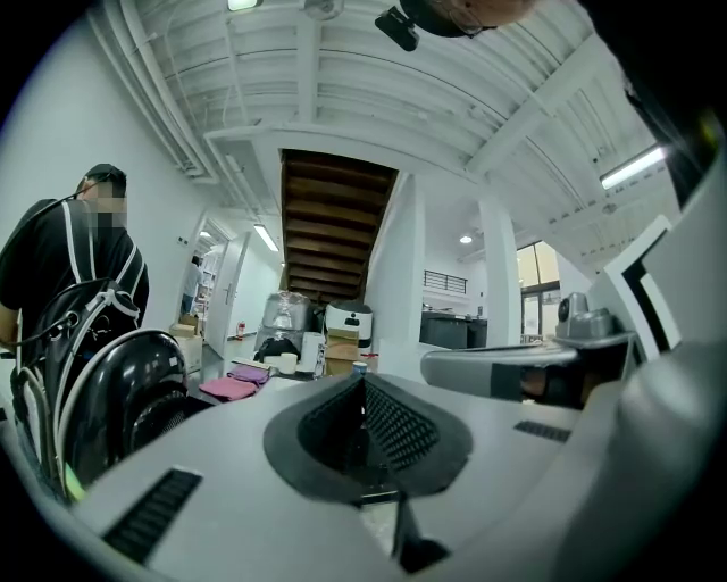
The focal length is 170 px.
1. Which is nearer in depth, the point at 217,293 or the point at 285,384?
the point at 285,384
2. So how far away from us is the point at 236,332 in this picture?
about 3.35 metres
3. Tell me how far it is between the point at 273,190 and the point at 236,332.
about 3.19 metres
4. So how far away from us is the point at 273,190 in this picture?
about 1.92 metres
